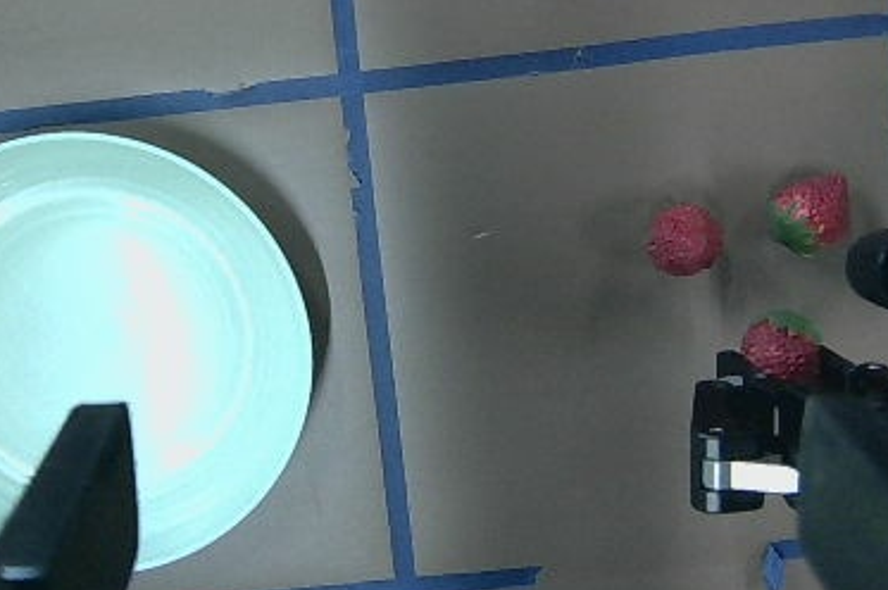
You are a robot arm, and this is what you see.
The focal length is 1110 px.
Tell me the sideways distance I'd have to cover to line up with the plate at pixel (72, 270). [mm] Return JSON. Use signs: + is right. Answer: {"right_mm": -158}
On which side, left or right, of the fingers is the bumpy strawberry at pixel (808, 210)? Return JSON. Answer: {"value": "right"}
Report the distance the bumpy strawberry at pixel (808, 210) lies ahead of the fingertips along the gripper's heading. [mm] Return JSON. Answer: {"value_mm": 304}
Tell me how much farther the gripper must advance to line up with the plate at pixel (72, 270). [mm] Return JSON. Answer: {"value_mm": 321}
